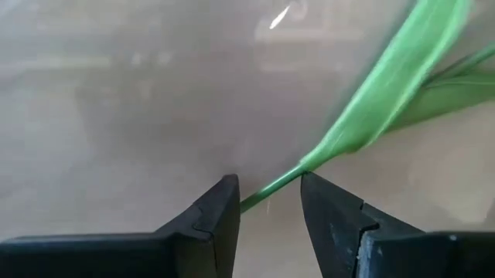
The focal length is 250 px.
Q1. Given that the thin green stem at pixel (x=271, y=186) won't move, must the leaf at pixel (x=379, y=108) go left or right to reach it?
A1. left

Q2. Which vertical direction in the image is the leaf at pixel (x=379, y=108) from the thin green stem at pixel (x=271, y=186)? Answer up or down.
A2. up

